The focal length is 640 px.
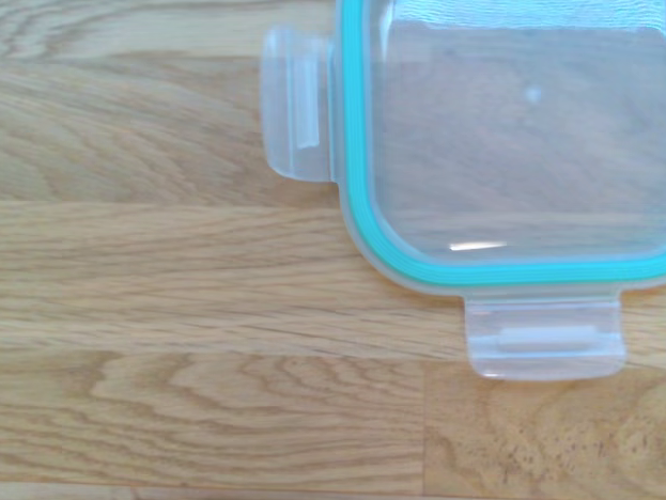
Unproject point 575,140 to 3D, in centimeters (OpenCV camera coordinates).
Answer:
(8.1, -3.6, 21.4)

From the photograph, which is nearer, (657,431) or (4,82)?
(657,431)

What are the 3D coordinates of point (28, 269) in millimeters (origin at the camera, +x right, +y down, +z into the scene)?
(-104, 7, 222)

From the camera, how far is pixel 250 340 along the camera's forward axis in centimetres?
21.6

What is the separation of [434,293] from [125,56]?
13.4 centimetres

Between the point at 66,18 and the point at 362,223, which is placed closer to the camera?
the point at 362,223

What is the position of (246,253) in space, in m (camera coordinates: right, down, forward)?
(-0.029, 0.001, 0.218)

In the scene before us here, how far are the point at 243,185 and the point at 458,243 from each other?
75mm

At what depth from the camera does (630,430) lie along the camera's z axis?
8.13 inches

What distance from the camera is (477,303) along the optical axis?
0.682ft

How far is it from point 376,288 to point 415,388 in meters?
0.035

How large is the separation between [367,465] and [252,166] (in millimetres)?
107

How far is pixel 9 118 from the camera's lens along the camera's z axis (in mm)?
226

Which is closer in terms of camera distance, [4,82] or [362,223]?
[362,223]

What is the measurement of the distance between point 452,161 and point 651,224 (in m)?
0.068

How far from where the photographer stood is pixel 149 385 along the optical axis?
217 mm

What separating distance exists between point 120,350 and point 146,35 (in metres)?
0.109

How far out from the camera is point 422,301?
8.39 inches

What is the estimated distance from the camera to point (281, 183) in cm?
21.9

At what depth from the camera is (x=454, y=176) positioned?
215 mm

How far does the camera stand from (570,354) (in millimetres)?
202
